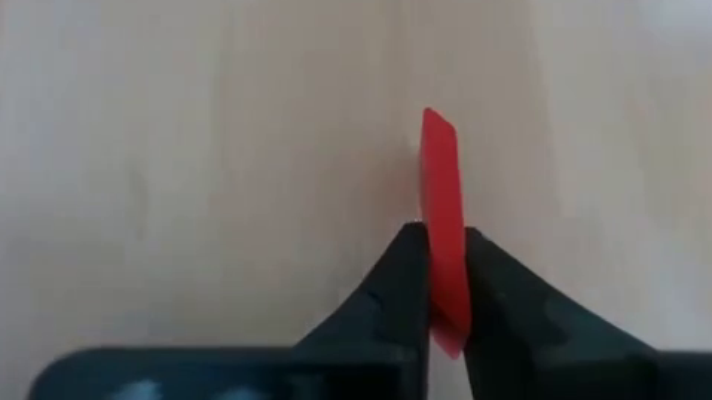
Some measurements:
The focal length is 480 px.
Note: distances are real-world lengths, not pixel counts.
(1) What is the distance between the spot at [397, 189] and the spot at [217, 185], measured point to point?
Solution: 1.7 inches
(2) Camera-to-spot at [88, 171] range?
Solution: 4.0 inches
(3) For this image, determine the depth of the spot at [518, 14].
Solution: 5.9 inches
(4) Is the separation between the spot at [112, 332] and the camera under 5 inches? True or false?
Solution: True
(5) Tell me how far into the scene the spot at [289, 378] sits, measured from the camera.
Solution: 1.4 inches
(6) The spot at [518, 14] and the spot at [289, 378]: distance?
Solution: 5.8 inches
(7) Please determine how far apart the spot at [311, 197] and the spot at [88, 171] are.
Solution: 1.8 inches
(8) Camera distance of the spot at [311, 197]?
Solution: 4.5 inches
